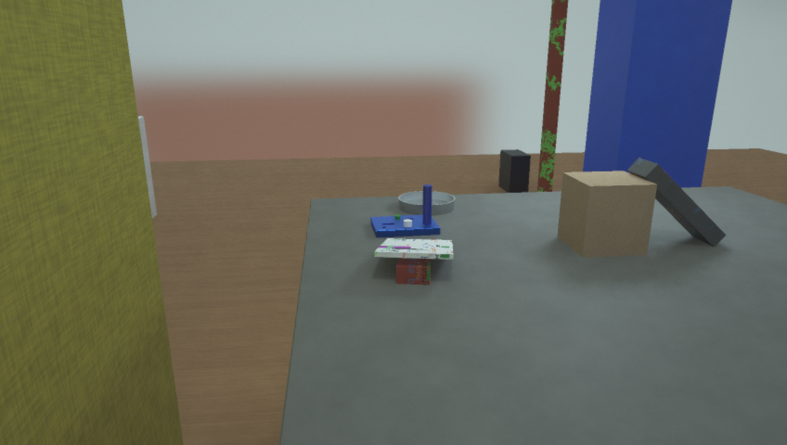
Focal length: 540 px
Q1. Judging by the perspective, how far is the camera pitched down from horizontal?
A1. Around 17 deg

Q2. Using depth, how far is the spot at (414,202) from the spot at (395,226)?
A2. Around 19.4 cm

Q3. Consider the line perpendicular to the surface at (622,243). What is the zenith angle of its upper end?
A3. Around 90 deg

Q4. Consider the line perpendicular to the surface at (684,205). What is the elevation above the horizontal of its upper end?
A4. Around 0 deg

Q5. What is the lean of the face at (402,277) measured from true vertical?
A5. Around 0 deg

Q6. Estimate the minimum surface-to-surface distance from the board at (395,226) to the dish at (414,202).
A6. Around 3.3 cm

